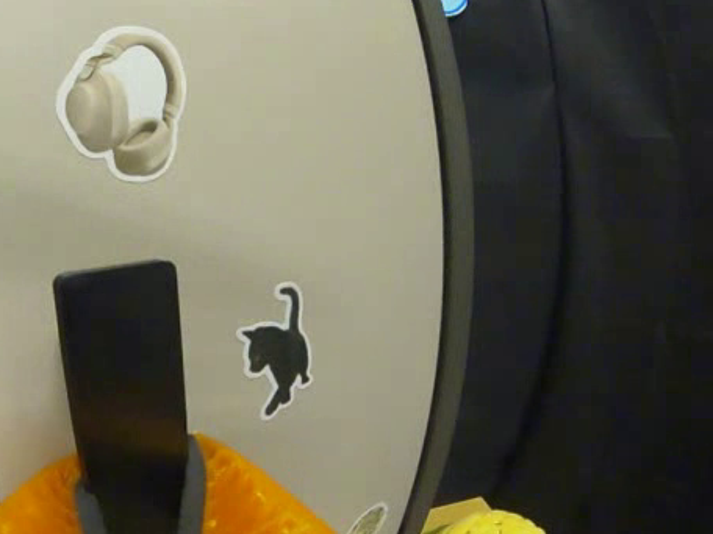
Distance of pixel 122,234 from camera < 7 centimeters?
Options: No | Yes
No
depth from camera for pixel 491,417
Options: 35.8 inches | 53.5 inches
35.8 inches
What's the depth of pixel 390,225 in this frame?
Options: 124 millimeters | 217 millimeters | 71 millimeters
217 millimeters
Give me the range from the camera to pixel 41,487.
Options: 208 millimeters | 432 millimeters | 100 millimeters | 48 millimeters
100 millimeters
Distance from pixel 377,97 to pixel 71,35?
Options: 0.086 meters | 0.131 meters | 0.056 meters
0.131 meters
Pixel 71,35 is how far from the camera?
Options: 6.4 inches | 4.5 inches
4.5 inches
